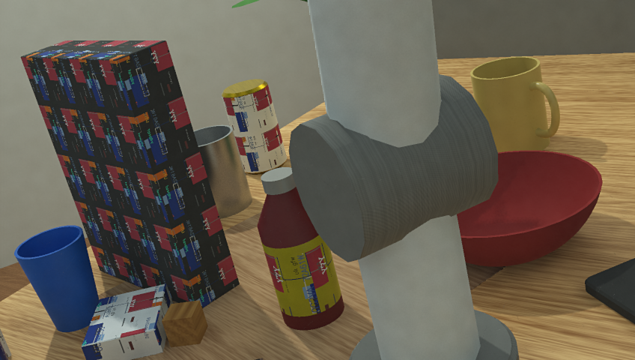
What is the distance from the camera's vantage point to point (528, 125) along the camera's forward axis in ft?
3.243

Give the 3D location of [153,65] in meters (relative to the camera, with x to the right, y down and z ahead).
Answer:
(-0.152, -0.106, 0.759)

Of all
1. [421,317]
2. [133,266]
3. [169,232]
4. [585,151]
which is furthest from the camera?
[585,151]

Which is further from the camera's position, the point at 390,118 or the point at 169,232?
the point at 169,232

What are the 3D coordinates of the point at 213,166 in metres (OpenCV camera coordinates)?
(-0.129, -0.017, 1.014)

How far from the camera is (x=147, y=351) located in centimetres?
77.1

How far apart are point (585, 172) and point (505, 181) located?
0.094m

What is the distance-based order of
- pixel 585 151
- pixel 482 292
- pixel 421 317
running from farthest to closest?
pixel 585 151
pixel 482 292
pixel 421 317

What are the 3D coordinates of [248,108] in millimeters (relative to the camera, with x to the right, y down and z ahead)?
(-94, -97, 1113)

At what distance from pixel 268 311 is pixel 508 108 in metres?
0.394

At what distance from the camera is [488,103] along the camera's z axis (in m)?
0.990

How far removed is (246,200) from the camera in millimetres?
1053

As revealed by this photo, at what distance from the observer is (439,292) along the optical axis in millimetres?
563

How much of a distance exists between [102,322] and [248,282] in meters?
0.155

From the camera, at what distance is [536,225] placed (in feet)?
2.711

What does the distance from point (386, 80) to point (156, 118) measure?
0.336 m

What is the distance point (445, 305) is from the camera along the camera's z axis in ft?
1.862

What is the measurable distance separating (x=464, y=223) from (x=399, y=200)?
0.356 meters

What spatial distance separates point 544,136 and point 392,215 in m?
0.524

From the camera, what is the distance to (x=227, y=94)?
111.9cm

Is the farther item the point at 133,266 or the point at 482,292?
the point at 133,266

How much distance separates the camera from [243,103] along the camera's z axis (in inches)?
43.72

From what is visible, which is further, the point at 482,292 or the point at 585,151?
the point at 585,151
